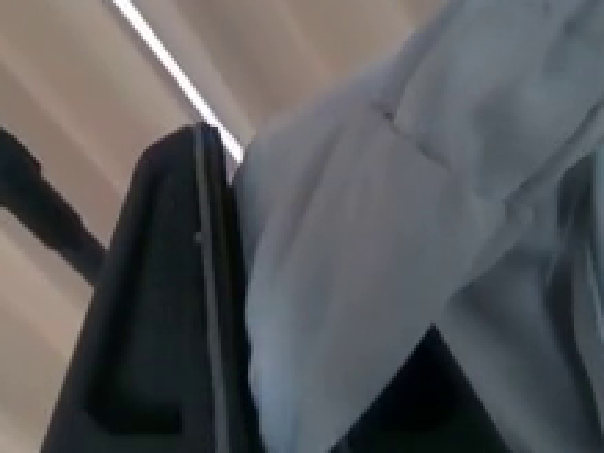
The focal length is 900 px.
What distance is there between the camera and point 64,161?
0.749 meters

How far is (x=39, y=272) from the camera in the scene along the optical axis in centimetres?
80.5

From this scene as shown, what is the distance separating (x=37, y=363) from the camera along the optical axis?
879 mm

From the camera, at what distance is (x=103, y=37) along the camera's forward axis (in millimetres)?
675

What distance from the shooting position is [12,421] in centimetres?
91.7

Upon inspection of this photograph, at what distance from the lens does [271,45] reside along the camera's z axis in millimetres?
762

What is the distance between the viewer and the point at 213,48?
28.90 inches
